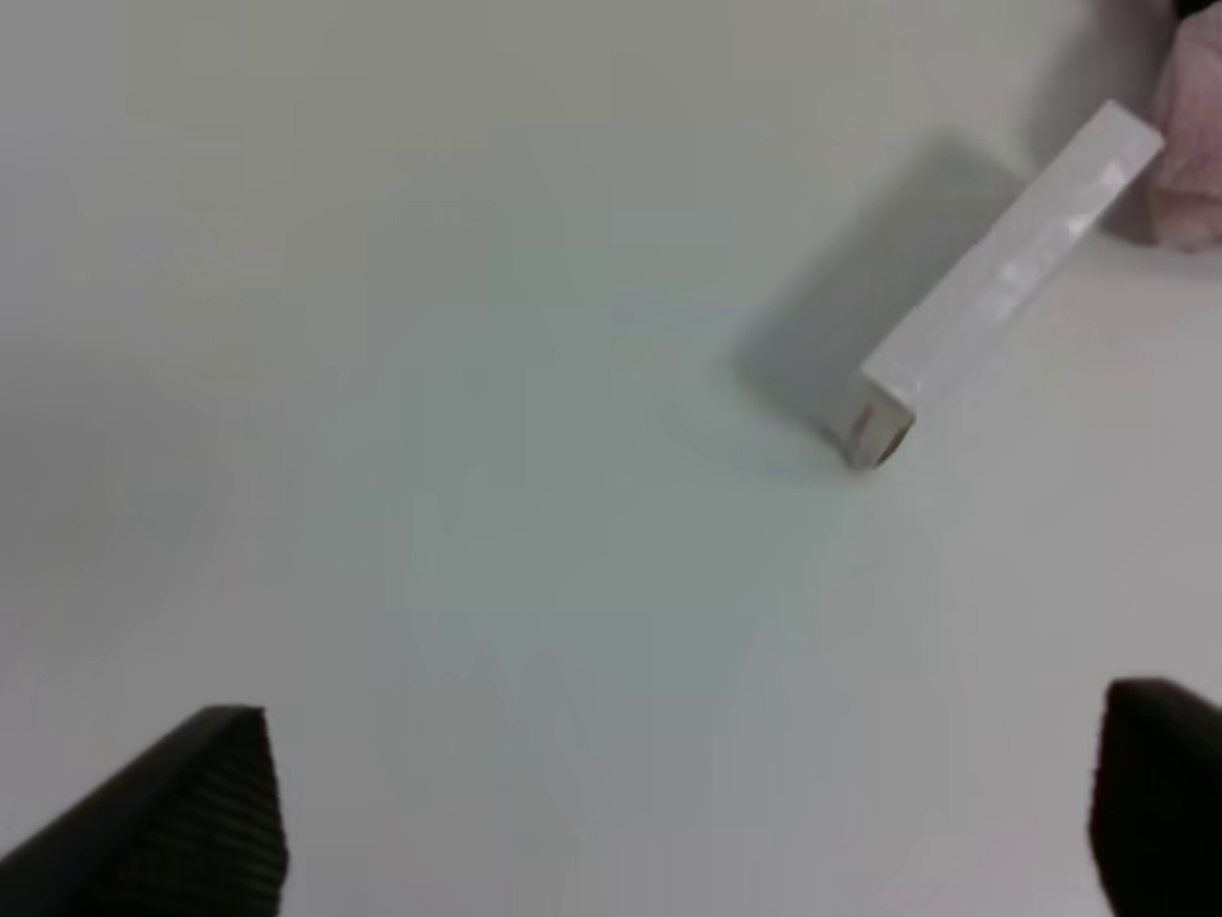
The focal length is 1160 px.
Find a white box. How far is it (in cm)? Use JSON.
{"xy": [1005, 289], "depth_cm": 44.2}
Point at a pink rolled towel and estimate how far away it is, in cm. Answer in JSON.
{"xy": [1190, 134], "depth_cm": 46.6}
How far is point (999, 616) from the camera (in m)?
0.48
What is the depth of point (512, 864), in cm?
44.5
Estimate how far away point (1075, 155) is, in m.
0.46
